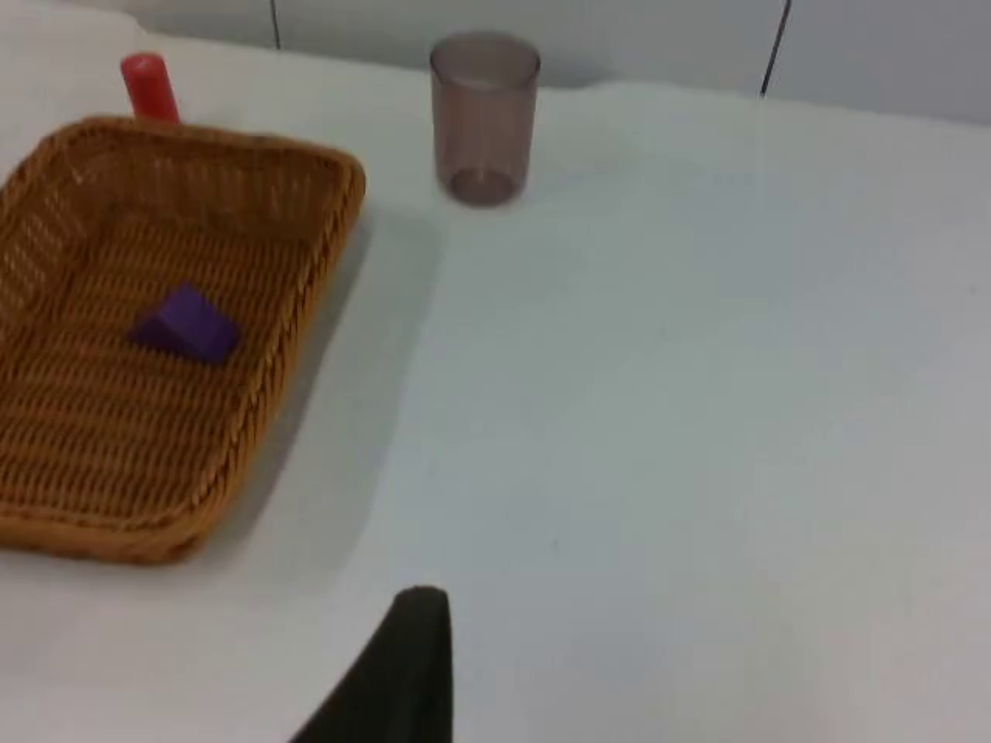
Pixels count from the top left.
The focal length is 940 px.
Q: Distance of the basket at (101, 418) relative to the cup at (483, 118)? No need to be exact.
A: about 28 centimeters
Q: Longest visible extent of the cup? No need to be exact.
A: about 11 centimeters
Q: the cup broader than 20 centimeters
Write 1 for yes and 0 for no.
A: 0
